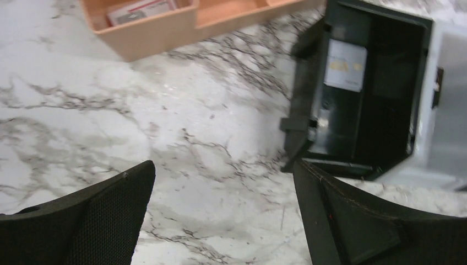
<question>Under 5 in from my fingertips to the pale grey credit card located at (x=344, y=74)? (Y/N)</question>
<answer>N</answer>
